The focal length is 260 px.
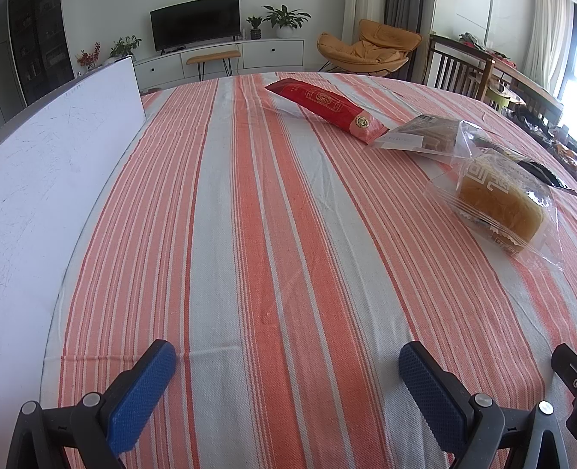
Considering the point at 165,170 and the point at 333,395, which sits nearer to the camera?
the point at 333,395

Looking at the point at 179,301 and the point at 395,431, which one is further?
the point at 179,301

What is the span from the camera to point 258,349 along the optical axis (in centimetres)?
10.9

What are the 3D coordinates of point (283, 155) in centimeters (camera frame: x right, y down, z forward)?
(-0.4, -6.8, 22.0)

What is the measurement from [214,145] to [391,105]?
0.267 m

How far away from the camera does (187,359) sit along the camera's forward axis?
0.105 meters

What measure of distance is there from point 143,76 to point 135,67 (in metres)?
0.144

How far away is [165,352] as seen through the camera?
9.5 centimetres

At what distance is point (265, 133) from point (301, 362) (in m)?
0.213

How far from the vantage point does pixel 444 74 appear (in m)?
1.604

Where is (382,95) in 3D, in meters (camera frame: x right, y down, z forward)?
(0.151, -0.230, 0.370)

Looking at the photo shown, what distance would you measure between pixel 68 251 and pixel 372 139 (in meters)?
0.276

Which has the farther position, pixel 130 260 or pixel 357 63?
pixel 357 63

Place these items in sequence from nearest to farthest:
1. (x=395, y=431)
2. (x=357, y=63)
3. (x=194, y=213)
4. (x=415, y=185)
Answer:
1. (x=395, y=431)
2. (x=194, y=213)
3. (x=415, y=185)
4. (x=357, y=63)

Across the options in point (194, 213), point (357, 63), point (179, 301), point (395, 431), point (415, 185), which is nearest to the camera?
point (395, 431)

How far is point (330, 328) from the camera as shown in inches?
4.60

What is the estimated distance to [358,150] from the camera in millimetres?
231

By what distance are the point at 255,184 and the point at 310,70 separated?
2734 mm

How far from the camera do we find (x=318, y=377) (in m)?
0.101

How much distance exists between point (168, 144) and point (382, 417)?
0.283 meters

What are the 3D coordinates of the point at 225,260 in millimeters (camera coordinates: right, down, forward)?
(-35, 14, 143)

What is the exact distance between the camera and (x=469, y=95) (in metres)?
1.430

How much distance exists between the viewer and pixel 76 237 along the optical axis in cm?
15.2
